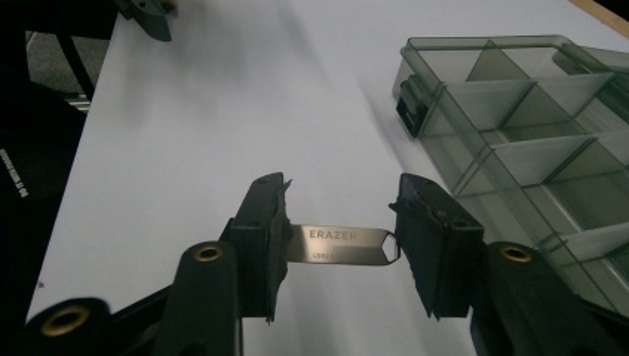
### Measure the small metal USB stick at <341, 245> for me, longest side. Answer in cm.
2.5 centimetres

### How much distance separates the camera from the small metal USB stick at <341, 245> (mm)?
88 millimetres

